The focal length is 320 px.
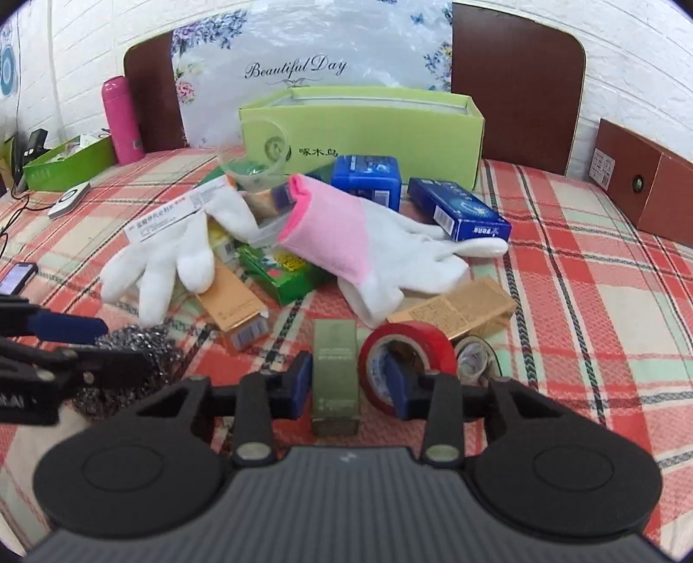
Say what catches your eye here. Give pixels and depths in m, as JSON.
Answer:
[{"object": "olive box", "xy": [336, 381], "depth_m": 0.132}]

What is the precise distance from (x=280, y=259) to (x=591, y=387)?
227 millimetres

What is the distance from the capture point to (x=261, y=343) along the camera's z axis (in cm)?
18.8

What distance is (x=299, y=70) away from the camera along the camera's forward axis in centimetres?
41.6

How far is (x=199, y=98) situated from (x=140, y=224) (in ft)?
1.25

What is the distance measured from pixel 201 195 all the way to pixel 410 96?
0.32m

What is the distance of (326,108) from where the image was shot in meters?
0.30

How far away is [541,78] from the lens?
1.099 ft

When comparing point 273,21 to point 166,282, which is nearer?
point 166,282

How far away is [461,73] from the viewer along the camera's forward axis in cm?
37.0

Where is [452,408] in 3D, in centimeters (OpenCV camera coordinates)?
(2.7, 3.2, 7.5)

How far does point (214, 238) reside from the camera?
0.749 ft

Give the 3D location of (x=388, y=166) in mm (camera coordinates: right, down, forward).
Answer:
(34, -98, 262)

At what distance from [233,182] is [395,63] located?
0.30m

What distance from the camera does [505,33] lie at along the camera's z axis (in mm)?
310

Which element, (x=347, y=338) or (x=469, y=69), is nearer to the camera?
(x=347, y=338)

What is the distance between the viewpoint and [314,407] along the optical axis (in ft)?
0.43

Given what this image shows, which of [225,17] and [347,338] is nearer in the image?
[347,338]
